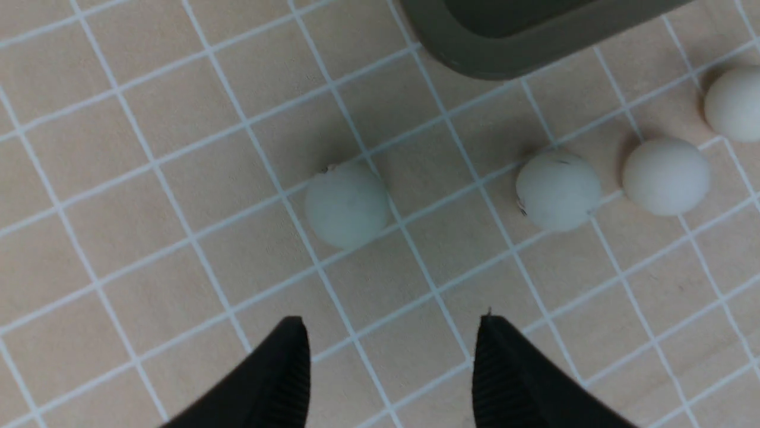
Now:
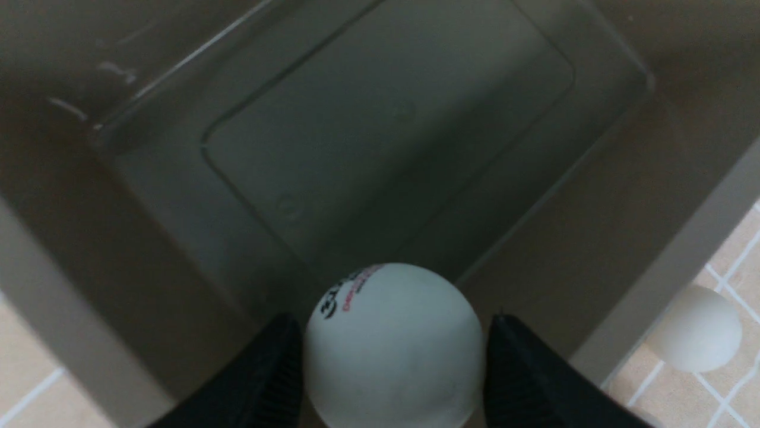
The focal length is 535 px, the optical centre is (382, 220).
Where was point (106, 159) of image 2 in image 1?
out of view
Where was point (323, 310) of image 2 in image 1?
moved
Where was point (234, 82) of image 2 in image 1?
out of view
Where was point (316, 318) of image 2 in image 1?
moved
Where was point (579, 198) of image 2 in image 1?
out of view
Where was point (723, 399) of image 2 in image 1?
[753, 194]
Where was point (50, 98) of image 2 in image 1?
out of view
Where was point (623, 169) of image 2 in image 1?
out of view
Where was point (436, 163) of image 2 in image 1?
out of view
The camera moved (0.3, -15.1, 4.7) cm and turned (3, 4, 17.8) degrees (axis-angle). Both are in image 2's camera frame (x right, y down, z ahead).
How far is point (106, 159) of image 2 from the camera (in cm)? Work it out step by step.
Match in image 1: out of view, so can't triangulate
Depth ≈ 23.6 cm
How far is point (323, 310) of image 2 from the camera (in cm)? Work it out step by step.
Match in image 1: it moved, so can't triangulate
Depth ≈ 11.3 cm
